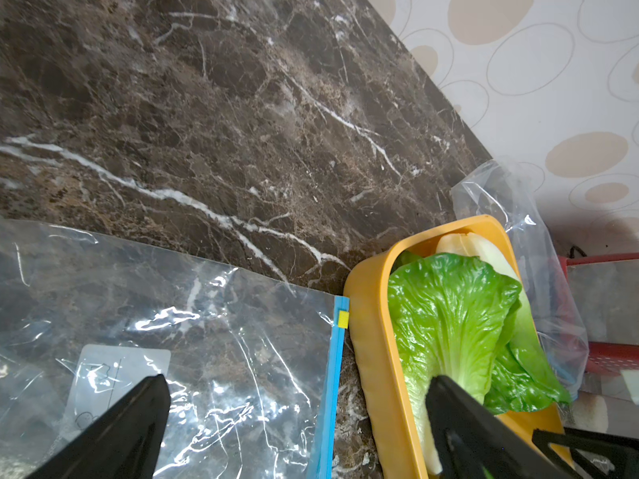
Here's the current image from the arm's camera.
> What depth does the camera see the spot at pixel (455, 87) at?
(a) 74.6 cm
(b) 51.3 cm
b
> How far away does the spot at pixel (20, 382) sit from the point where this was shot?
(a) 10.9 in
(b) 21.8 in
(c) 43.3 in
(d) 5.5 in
d
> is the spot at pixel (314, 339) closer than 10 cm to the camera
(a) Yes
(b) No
b
